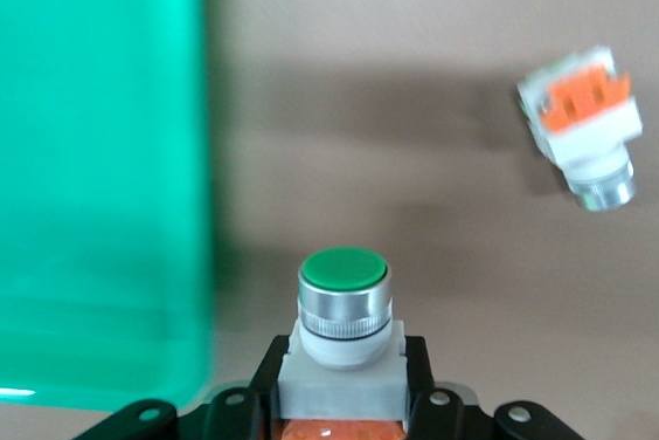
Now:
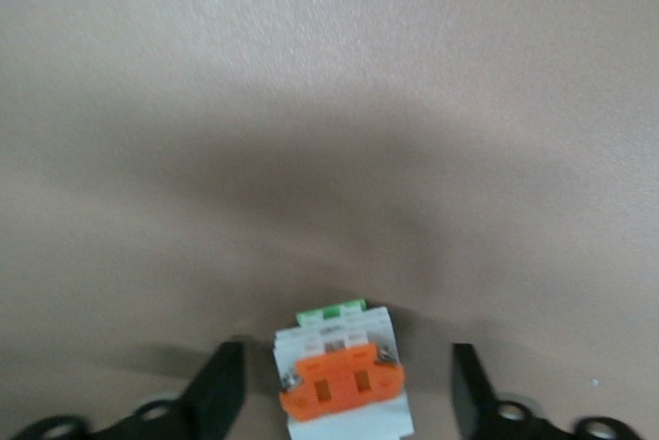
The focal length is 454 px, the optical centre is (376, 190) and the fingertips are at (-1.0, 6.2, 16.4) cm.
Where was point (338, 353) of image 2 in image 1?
[578, 75]
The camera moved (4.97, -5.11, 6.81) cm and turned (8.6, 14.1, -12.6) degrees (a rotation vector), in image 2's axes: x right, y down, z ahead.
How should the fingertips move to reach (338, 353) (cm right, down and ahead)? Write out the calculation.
In image 1: (578, 75)
Lens distortion: small
Without the rotation = (578, 75) rotated by (-8.6, -14.1, 12.6) degrees = (464, 182)
Disparity in y = 182 − 353 = -171 px
Pixels from centre = 182 − 190 = -8 px
Depth = (focal length × move down − pixels from centre × move ahead) / disparity = (454 × (-5.11) − (-8) × 6.81) / (-171) = (-2319.94 − (-54.48)) / (-171) = -2265.46 / (-171) = 13.2 cm
Right of the camera = (x − centre x) × depth / focal length = (338 − 376) × 13.2 / 454 = -1.1 cm
Down from the camera = (y − centre y) × depth / focal length = (353 − 190) × 13.2 / 454 = 4.7 cm
From the fingertips = (right, down, depth) − fingertips = (-1.1, 4.7, 13.2) − (-1.0, 6.2, 16.4) = (-0.1, -1.5, -3.2) cm
Between the fingers? maybe
